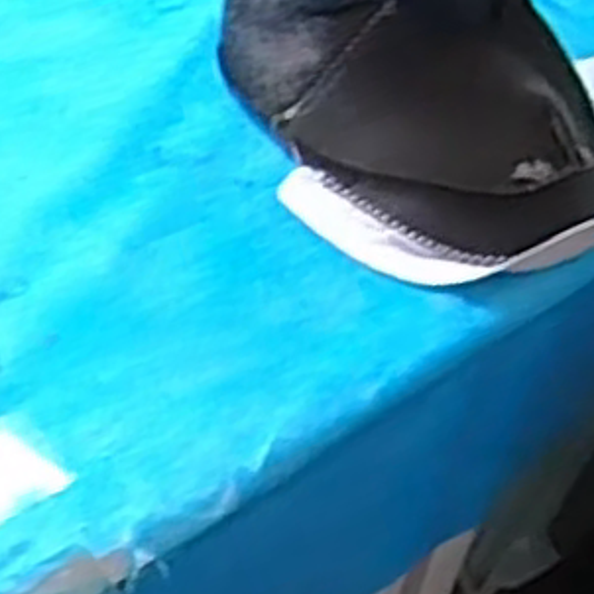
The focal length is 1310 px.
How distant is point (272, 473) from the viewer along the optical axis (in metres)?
0.563

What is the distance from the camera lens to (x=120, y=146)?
2.217 ft

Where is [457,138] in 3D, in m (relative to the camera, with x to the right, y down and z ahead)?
(0.077, -0.076, 0.637)

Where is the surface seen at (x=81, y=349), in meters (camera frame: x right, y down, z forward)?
(-0.097, 0.023, 0.582)

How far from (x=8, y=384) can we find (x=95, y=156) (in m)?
0.151

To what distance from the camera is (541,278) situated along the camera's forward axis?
643 mm

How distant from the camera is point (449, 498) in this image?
858mm

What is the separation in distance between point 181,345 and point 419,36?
19.0 centimetres

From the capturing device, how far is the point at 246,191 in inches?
26.24

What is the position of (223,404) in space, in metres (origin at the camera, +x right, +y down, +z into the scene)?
(-0.033, 0.047, 0.573)

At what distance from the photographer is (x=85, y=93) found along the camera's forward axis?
2.309ft

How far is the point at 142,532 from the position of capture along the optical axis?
0.528 metres

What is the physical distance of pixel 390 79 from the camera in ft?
2.131

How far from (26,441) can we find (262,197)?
0.616 ft

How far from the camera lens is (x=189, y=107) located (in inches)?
27.62
